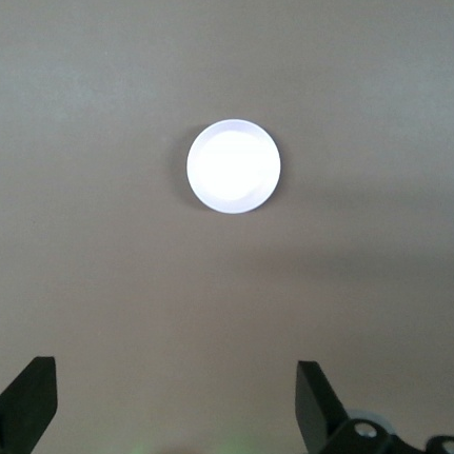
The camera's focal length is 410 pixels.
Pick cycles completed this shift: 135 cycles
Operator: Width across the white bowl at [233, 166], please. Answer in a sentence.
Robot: To fit around the white bowl at [233, 166], the fingers should spread 126 mm.
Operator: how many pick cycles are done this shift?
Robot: 135 cycles
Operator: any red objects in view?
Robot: No, I don't see anything red.
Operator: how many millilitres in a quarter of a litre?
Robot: A quarter of a litre is 250 millilitres.
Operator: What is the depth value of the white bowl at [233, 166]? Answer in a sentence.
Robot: In this image, the depth of the white bowl at [233, 166] is roughly 561 mm.
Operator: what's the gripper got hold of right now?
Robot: nothing
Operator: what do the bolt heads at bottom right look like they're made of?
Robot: shiny metal
